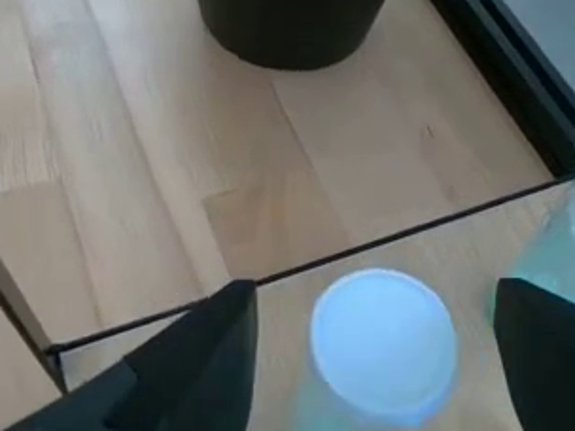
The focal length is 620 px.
> how far the spot at [498, 59] from the shelf @ [169, 220]
1. 0.096m
2. 0.169m
3. 0.055m
4. 0.031m
2.
> What's the camera's distance to the greenish bottle @ [375, 365]?
1. 0.050m
2. 0.222m
3. 0.469m
4. 0.105m
4.
> What's nearer the camera in this picture, the shelf @ [169, 220] or the spot at [33, 407]?
1. the shelf @ [169, 220]
2. the spot at [33, 407]
2.
> Depth estimate for the spot at [248, 216], please.
1. 0.866m
2. 0.127m
3. 0.456m
4. 0.240m
4.
> Along the viewing direction, how far away is the spot at [481, 409]?
1. 0.164m
2. 0.016m
3. 0.035m
4. 0.075m
1.
> Say which is nearer to the lens: the spot at [369, 290] or the spot at [256, 118].
1. the spot at [256, 118]
2. the spot at [369, 290]
2.
> Tell me whether the spot at [562, 379] is closer to the camera than the spot at [498, 59].
1. No
2. Yes
2.
